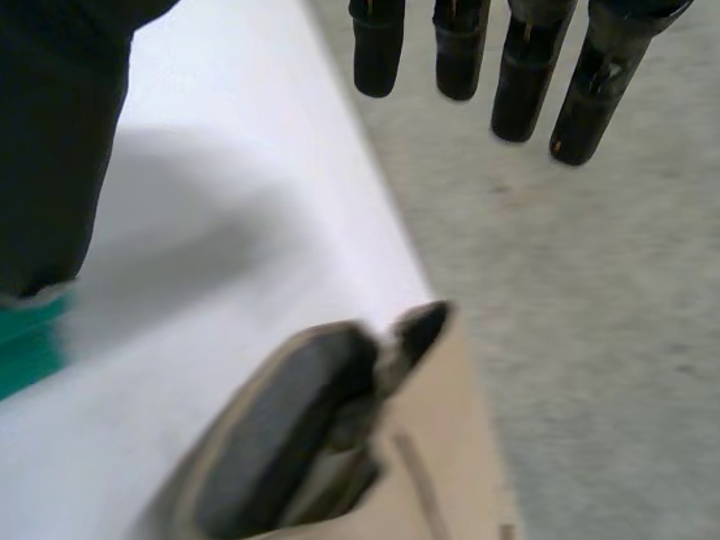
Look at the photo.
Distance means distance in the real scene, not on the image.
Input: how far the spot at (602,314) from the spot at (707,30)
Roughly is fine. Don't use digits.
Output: twenty-six centimetres
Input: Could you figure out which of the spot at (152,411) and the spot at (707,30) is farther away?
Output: the spot at (707,30)
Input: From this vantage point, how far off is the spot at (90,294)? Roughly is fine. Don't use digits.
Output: seventeen centimetres
